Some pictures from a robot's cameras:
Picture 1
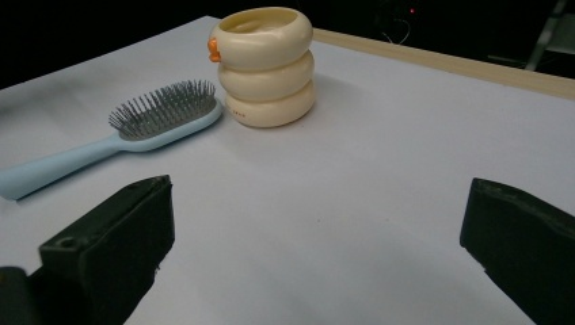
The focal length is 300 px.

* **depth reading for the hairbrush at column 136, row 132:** 0.302 meters
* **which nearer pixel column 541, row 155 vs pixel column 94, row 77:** Pixel column 541, row 155
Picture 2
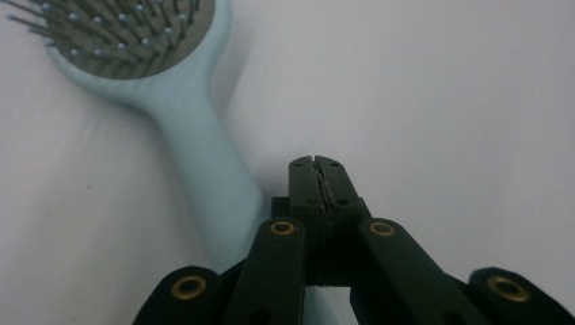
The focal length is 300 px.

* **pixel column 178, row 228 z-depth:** 0.113 meters
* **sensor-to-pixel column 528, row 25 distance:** 0.146 meters
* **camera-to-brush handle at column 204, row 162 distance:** 0.085 meters
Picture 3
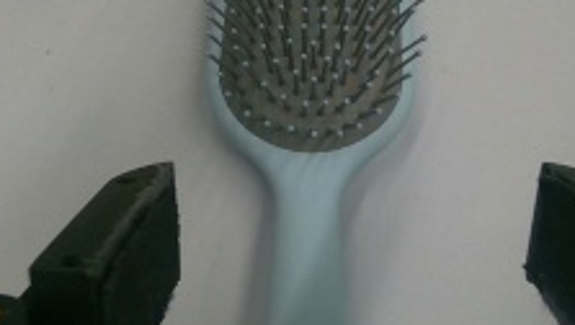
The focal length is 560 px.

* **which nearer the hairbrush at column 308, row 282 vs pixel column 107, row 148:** The hairbrush at column 308, row 282
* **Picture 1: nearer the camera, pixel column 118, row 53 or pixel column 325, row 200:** Pixel column 325, row 200
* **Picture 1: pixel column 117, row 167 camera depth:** 0.301 meters
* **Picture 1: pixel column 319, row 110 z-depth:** 0.336 meters
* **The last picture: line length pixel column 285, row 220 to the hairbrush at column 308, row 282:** 0.021 meters
